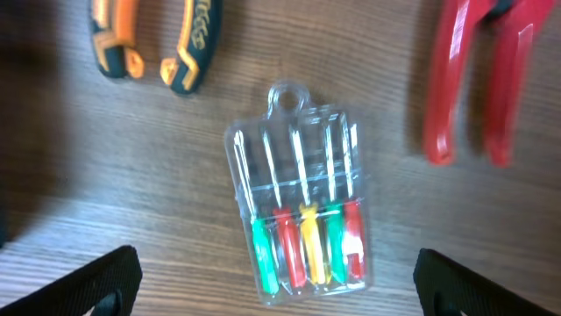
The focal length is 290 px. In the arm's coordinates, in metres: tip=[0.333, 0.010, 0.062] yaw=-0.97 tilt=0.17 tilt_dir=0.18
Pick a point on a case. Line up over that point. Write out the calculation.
Case: pixel (293, 152)
Going straight down, the gripper lands at: (269, 179)
Error right in the image ~ 0.014 m
Error up in the image ~ 0.016 m
Image right, in the arm's axes = (cos(yaw), sin(yaw)) = (cos(-0.97), sin(-0.97)) = (0.565, -0.825)
Image up, in the arm's axes = (-sin(yaw), cos(yaw)) = (0.825, 0.565)
Move = error right * image right + error up * image up = 0.014 * (0.565, -0.825) + 0.016 * (0.825, 0.565) = (0.021, -0.003) m
New position = tip + move = (0.333, 0.010) + (0.021, -0.003) = (0.354, 0.007) m
Distance to move = sqrt(0.021**2 + (-0.003)**2) = 0.021 m
Lined up before the move (within 0.02 m)? 0.021 >= 0.02, so no
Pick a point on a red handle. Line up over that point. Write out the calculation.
Red handle: pixel (289, 236)
Going straight down, the gripper lands at: (269, 179)
Error right in the image ~ 0.012 m
Error up in the image ~ -0.037 m
Image right, in the arm's axes = (cos(yaw), sin(yaw)) = (cos(-0.97), sin(-0.97)) = (0.565, -0.825)
Image up, in the arm's axes = (-sin(yaw), cos(yaw)) = (0.825, 0.565)
Move = error right * image right + error up * image up = 0.012 * (0.565, -0.825) + (-0.037) * (0.825, 0.565) = (-0.024, -0.031) m
New position = tip + move = (0.333, 0.010) + (-0.024, -0.031) = (0.309, -0.021) m
Distance to move = sqrt((-0.024)**2 + (-0.031)**2) = 0.039 m
Lined up before the move (within 0.02 m)? 0.039 >= 0.02, so no
